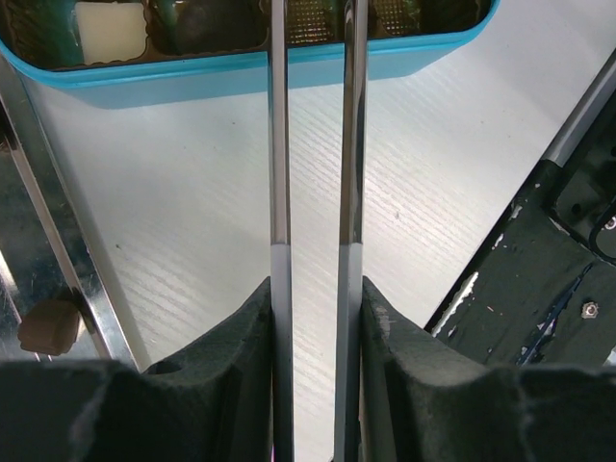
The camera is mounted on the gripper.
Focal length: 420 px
**Check whether the spot at pixel (263, 121) lies at a greater depth than the spot at pixel (143, 70). (yes/no)**
yes

**What distance separates the spot at pixel (312, 214) from the camera? Give it in cm. Tell me briefly.**
I'd estimate 21.7 cm.

**Which lies at a shorter distance from the camera: the spot at pixel (64, 78) or the spot at pixel (556, 45)? Tell me briefly.**
The spot at pixel (64, 78) is the nearer one.

**Can you estimate how far the spot at pixel (430, 38) is from the spot at pixel (143, 70)? Give it in cm. Tell me briefly.**
Looks like 10.5 cm.

